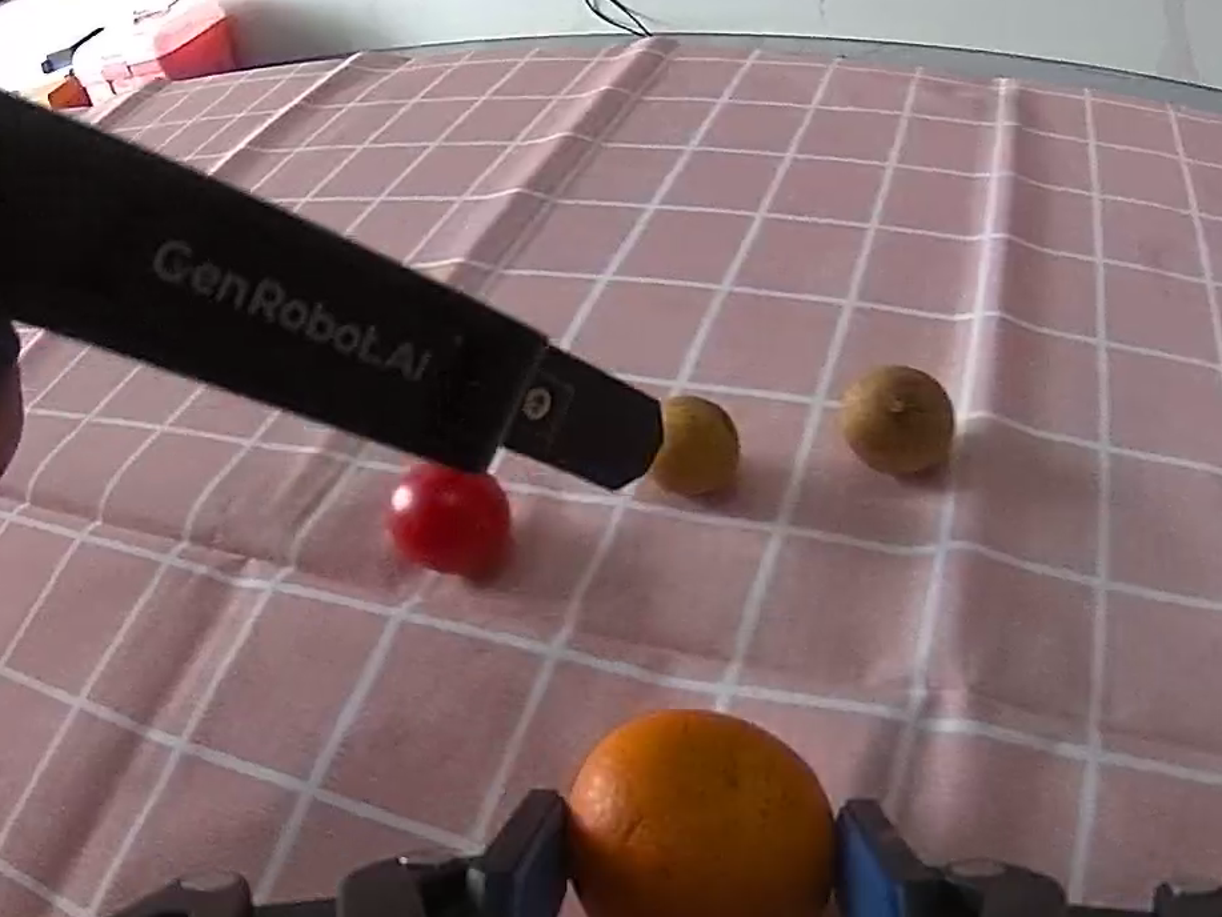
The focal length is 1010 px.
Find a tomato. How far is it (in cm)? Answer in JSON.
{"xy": [451, 521], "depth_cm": 22.3}
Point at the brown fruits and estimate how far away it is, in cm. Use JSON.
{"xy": [697, 448], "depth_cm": 23.3}
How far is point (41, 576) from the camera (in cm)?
24.9
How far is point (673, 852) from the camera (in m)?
0.12
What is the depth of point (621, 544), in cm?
23.8
